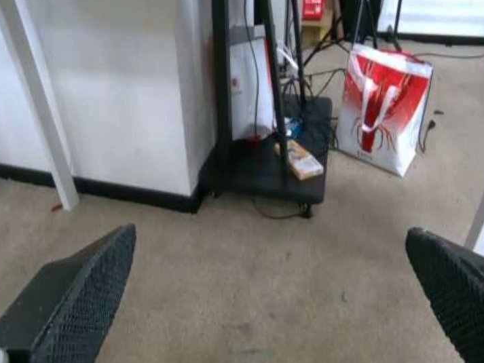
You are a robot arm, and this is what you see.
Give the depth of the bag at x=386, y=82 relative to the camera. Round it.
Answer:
115 centimetres
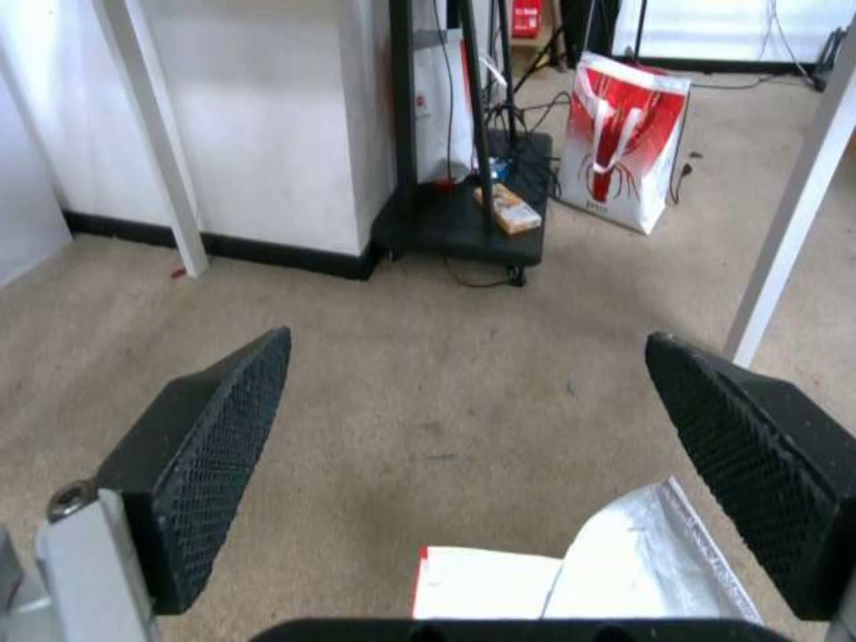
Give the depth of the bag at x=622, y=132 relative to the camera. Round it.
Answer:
112 centimetres
